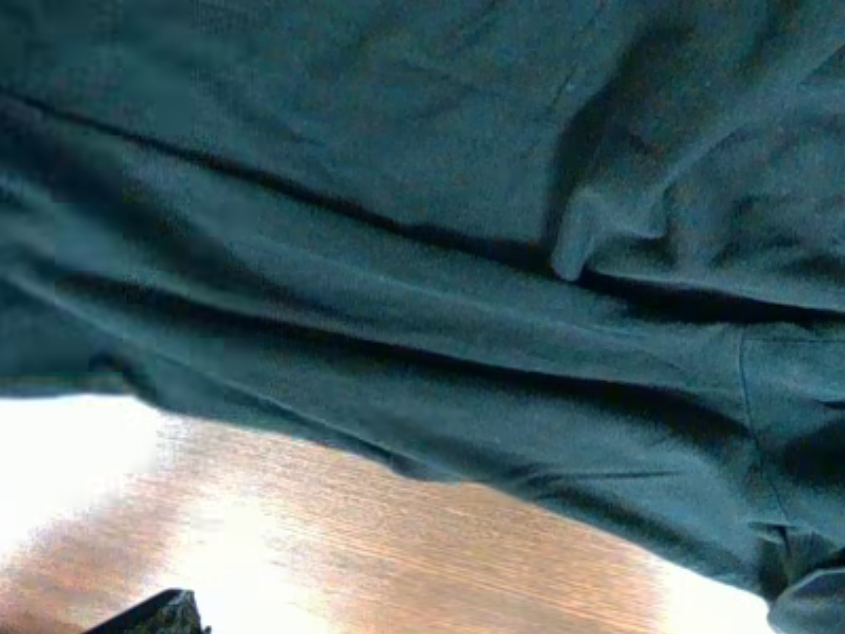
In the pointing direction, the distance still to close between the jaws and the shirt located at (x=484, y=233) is 214 mm.
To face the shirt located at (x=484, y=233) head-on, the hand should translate 17 mm left and 7 mm up.
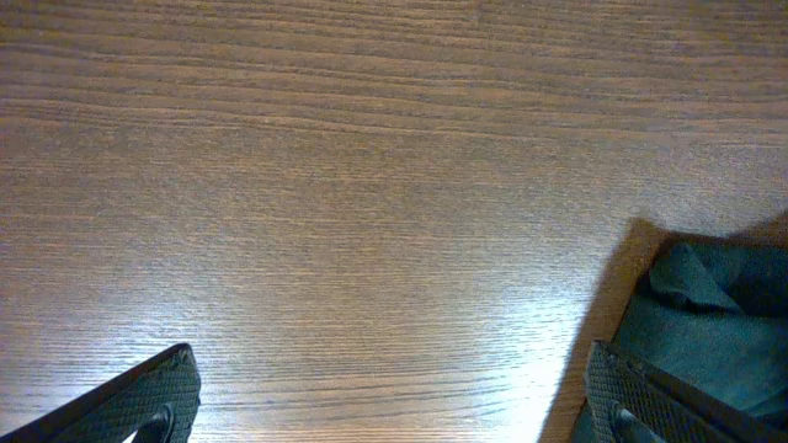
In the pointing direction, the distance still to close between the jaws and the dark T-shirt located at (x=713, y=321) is 105 mm.
